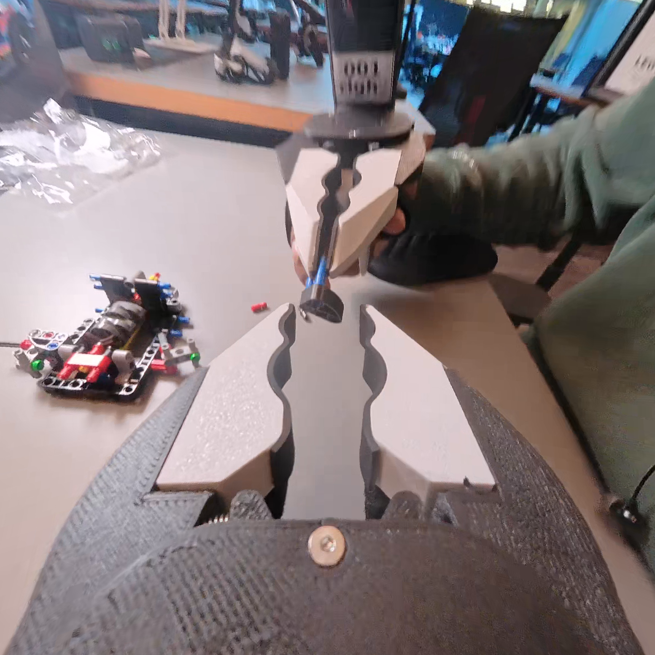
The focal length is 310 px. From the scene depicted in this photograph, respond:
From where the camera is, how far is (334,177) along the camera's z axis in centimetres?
18.6

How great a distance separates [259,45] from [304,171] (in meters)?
1.337

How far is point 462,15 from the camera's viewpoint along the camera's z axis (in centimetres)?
489.8

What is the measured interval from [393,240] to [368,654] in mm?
361

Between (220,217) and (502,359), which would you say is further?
(220,217)

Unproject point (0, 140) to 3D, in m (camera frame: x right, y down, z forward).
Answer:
(-0.418, -0.238, 0.401)

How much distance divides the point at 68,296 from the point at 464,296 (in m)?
0.376

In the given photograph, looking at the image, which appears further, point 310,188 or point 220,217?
point 220,217

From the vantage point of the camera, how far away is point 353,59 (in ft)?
0.655

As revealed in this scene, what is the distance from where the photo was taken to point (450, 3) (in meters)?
4.856

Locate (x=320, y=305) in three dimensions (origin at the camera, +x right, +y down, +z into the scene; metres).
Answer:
(-0.003, -0.010, 0.137)

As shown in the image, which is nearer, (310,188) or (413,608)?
(413,608)

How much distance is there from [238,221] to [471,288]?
0.948ft

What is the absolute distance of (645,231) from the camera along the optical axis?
8.48 inches

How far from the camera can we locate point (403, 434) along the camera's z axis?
73 mm

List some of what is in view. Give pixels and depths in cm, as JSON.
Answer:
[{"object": "blue pin", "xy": [319, 273], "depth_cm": 14.2}]

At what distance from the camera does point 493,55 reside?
88.6 centimetres

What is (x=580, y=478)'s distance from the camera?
8.03 inches
